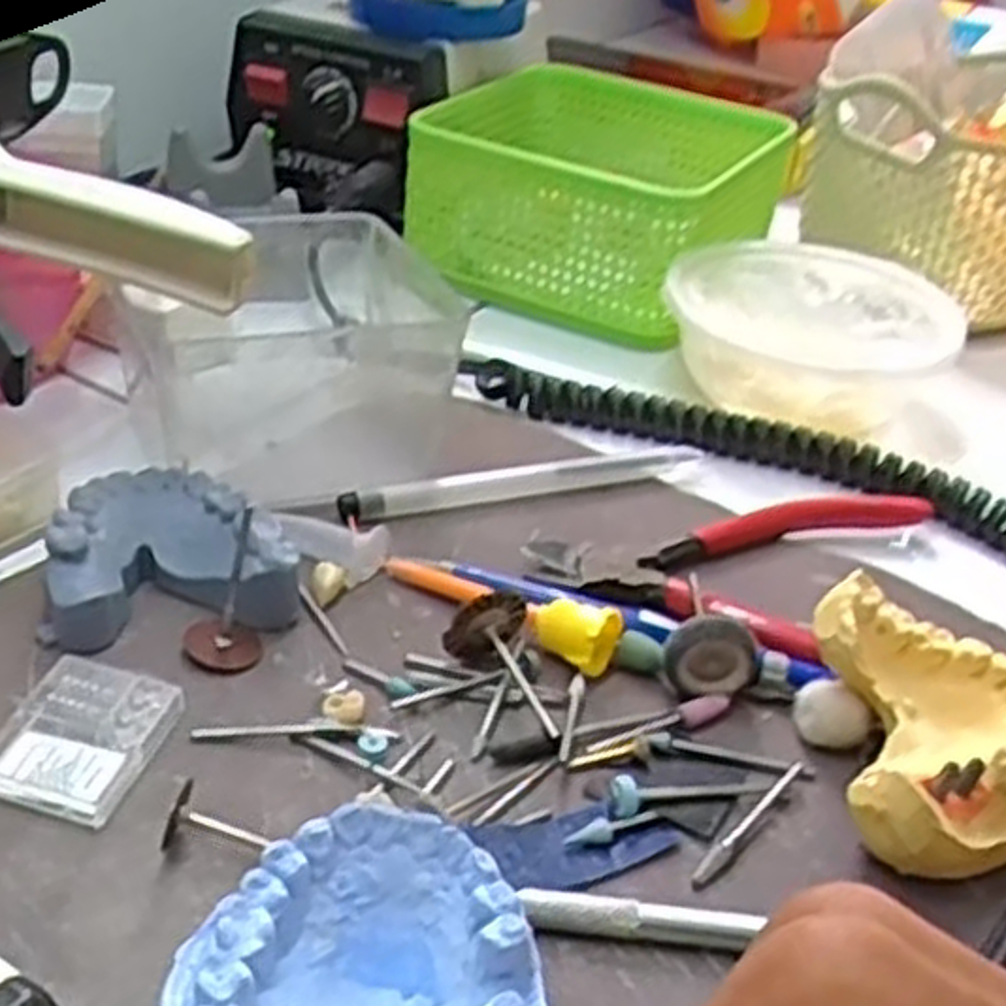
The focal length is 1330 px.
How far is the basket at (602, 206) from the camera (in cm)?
57.0
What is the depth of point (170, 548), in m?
0.355
